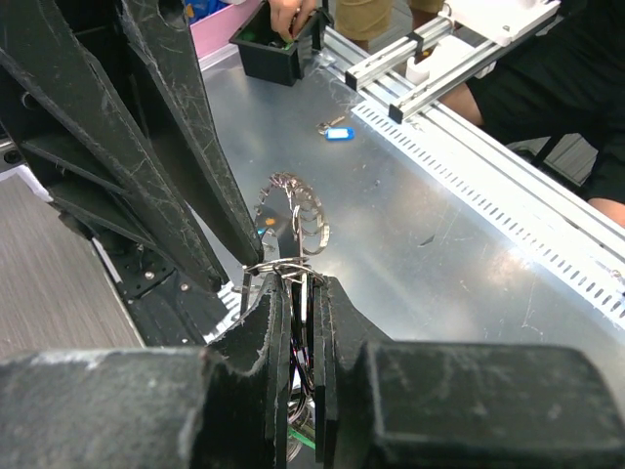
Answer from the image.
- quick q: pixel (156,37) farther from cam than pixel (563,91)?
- No
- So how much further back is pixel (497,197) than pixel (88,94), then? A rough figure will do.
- 46 cm
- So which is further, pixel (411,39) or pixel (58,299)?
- Pixel (411,39)
